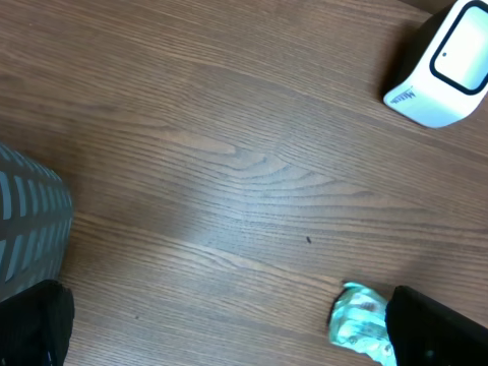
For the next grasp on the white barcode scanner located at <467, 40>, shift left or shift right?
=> right
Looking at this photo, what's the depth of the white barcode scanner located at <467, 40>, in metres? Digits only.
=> 0.356
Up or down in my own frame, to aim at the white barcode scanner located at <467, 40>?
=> up
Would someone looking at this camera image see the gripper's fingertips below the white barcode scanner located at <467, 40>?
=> yes
